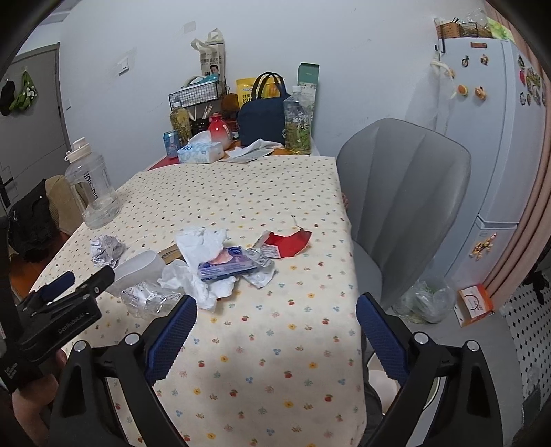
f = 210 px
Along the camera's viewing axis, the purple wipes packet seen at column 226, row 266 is 0.244 m out.
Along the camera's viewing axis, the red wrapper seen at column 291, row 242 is 0.321 m out.
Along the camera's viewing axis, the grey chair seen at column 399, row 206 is 0.549 m out.
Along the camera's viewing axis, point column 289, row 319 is 0.224 m out.
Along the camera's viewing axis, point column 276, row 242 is 0.324 m out.
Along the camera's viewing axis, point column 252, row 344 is 0.202 m out.
